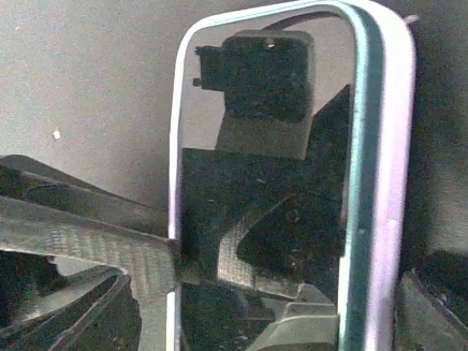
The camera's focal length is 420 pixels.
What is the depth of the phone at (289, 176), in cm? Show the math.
Physical size ≈ 8.5 cm
Edges: (284, 346), (295, 2)
Size in the image = √((295 - 284)² + (346 - 2)²) = 344 px
Distance from the camera = focal length · physical size / size in the image = 420 · 8.5 / 344 = 10.4 cm
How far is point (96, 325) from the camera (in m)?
0.07
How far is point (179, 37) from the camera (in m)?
0.15
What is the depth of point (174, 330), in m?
0.14
